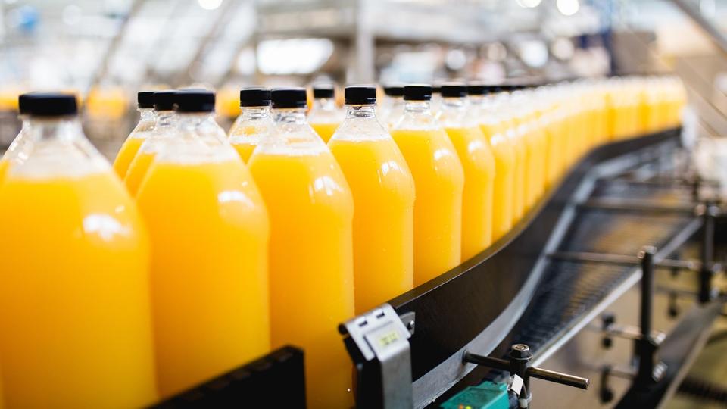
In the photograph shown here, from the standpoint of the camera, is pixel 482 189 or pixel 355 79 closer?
pixel 482 189

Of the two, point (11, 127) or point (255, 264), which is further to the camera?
point (11, 127)

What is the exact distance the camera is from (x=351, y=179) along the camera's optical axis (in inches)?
32.2

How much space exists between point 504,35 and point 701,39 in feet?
8.71

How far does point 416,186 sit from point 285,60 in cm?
933

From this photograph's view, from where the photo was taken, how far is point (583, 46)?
500 cm

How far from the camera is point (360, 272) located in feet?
2.75

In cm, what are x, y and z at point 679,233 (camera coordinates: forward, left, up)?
(223, -114, -11)

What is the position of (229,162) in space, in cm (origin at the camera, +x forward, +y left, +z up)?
(63, 14, 4)

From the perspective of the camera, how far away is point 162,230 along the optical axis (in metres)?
0.60

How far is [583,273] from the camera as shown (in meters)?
1.84

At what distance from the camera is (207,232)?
0.60 meters

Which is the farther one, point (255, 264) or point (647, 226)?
point (647, 226)

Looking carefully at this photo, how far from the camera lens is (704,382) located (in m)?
2.87

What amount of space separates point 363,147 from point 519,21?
16.8ft

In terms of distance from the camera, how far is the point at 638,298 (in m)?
1.79

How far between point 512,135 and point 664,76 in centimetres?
283

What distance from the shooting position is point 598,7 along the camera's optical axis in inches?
188

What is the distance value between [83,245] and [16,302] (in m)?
0.08

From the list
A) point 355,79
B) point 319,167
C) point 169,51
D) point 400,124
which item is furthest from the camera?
point 169,51

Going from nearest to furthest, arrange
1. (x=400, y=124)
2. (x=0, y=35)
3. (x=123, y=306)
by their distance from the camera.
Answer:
(x=123, y=306), (x=400, y=124), (x=0, y=35)

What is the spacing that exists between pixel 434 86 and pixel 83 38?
8.63 meters

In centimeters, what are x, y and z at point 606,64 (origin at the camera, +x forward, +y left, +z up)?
(484, -191, 110)
